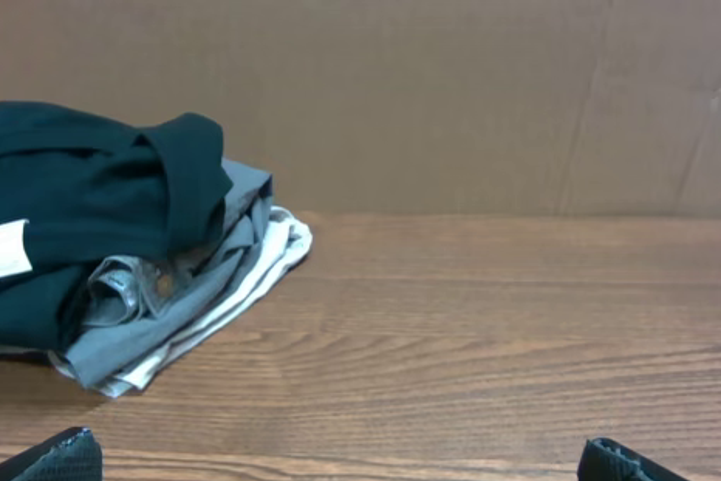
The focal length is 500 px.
Prompt: How far are you from the black cloth at x=115, y=186? Measure from the fingertips.
[a] 185 millimetres [b] 298 millimetres [c] 115 millimetres [d] 481 millimetres
Response: b

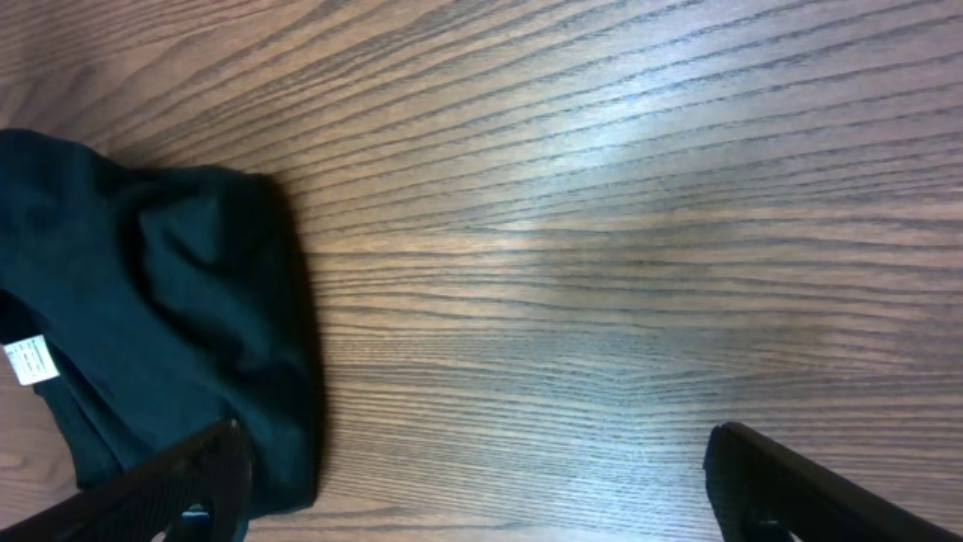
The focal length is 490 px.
Prompt: How far are you from the black fabric at x=148, y=258? Measure from the fingertips.
[a] 510 millimetres [b] 233 millimetres [c] 1115 millimetres
Response: b

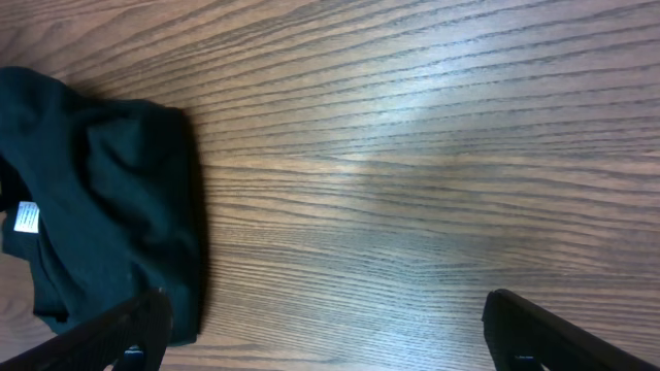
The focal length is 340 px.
Prompt: How far are you from the black fabric at x=95, y=153? Measure from the fingertips.
[a] 431 millimetres [b] 229 millimetres [c] 64 millimetres [d] 121 millimetres
Response: b

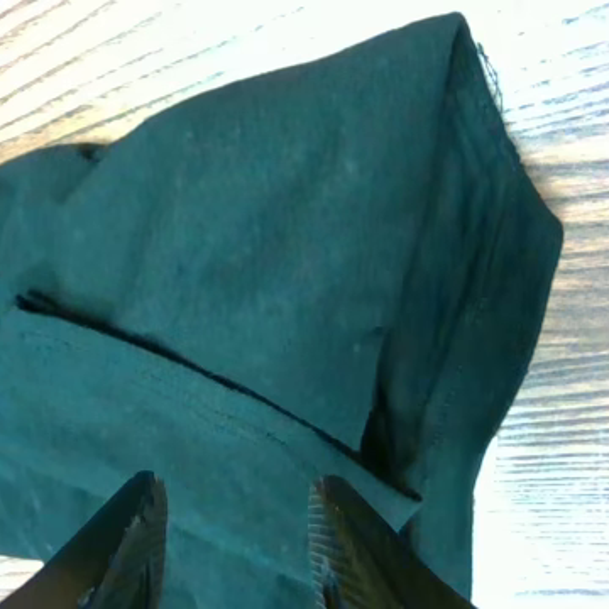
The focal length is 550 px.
Prompt: How far are you from the black fabric at x=219, y=303? Measure from the fingertips.
[a] 90 millimetres [b] 192 millimetres
Response: a

